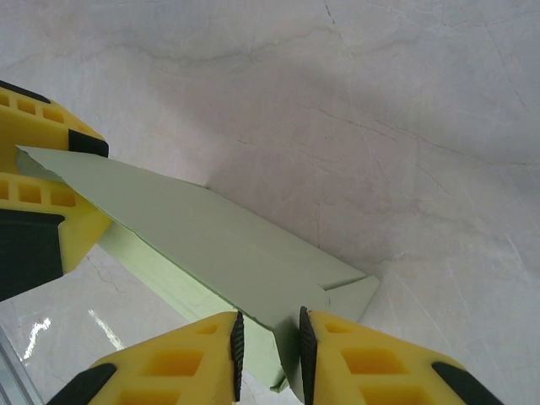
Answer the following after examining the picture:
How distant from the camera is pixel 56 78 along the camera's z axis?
1.249 ft

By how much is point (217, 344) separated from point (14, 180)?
11.3cm

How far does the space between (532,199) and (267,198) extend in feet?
0.526

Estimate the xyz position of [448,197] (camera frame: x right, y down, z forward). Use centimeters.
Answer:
(10.9, -0.4, 19.7)

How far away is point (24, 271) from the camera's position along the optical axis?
13.6 centimetres

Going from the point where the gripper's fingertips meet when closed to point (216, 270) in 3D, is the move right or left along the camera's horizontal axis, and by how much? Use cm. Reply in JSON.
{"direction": "left", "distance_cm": 1.8}

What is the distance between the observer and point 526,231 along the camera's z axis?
0.180 metres

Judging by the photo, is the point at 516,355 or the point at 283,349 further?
the point at 516,355

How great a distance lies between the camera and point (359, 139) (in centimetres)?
22.3

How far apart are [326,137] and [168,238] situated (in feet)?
0.490

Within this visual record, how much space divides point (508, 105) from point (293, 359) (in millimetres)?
190

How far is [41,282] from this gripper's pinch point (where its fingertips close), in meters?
0.115

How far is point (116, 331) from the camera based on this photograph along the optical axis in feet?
0.990

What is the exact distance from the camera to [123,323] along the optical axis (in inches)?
11.75

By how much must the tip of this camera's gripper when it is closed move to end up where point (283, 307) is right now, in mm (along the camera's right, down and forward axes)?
(4, -1, 15)

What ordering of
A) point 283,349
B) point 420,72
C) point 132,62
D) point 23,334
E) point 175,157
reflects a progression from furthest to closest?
point 23,334 > point 132,62 > point 175,157 > point 420,72 > point 283,349

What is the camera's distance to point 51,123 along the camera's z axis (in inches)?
6.47

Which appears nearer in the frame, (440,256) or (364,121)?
(440,256)

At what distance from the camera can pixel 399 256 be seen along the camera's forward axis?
8.10 inches

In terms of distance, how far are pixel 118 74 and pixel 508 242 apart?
35.7 cm

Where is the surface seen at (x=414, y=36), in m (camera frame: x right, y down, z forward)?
(0.097, -0.109, 0.215)

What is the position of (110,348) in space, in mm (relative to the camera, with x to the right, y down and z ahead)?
(-144, 134, 303)

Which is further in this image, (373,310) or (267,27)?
(267,27)

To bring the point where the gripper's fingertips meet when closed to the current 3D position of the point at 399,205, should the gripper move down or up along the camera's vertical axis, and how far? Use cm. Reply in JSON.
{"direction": "up", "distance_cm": 3.4}

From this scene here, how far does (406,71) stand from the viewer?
21.5 cm

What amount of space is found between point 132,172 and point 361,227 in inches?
5.68

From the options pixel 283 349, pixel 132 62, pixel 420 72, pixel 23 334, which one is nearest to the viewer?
pixel 283 349
